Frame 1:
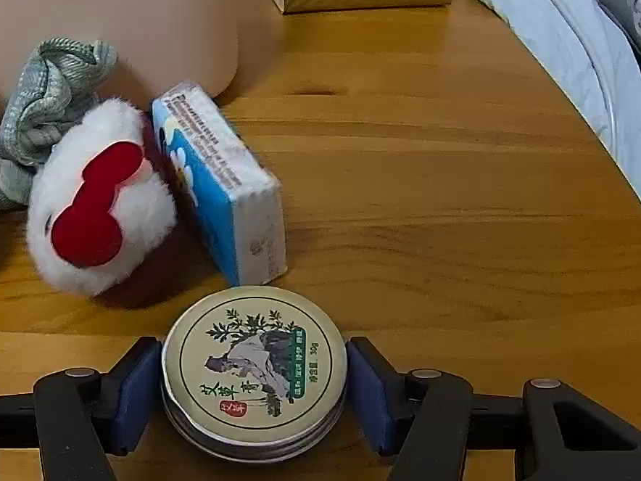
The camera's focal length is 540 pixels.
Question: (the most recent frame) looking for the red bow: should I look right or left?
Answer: Left

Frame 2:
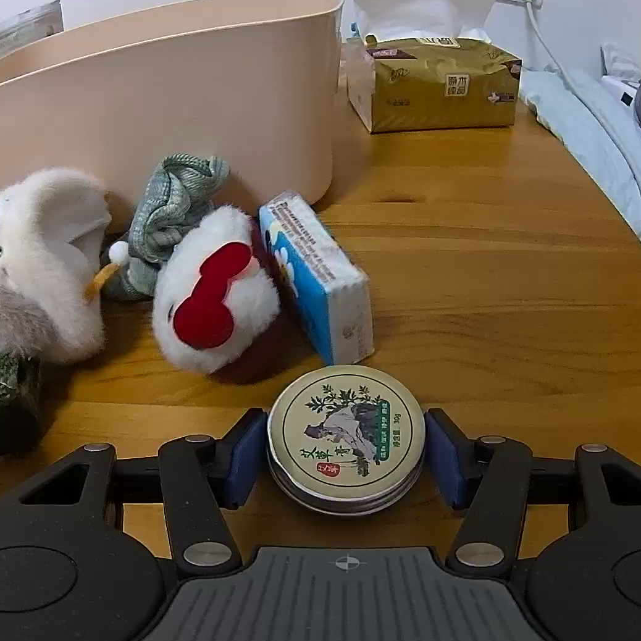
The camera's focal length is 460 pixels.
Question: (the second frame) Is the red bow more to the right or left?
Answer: Left

